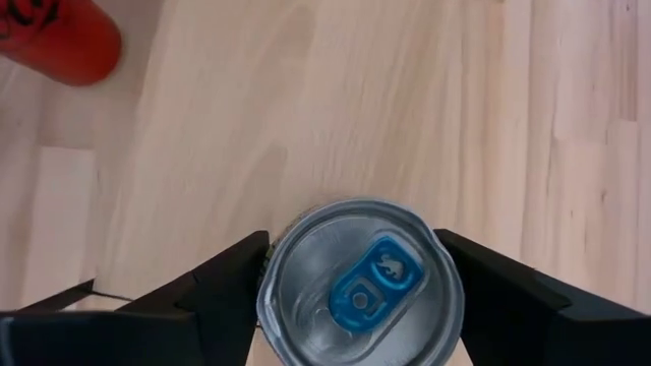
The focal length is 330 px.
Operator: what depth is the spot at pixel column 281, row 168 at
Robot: 22.0 cm
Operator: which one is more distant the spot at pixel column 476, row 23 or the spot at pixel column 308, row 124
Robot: the spot at pixel column 476, row 23
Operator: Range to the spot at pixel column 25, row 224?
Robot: 25.6 cm
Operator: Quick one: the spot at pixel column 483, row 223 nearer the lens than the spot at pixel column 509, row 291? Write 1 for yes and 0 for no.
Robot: 0
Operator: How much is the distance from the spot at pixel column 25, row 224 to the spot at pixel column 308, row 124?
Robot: 23.8 cm
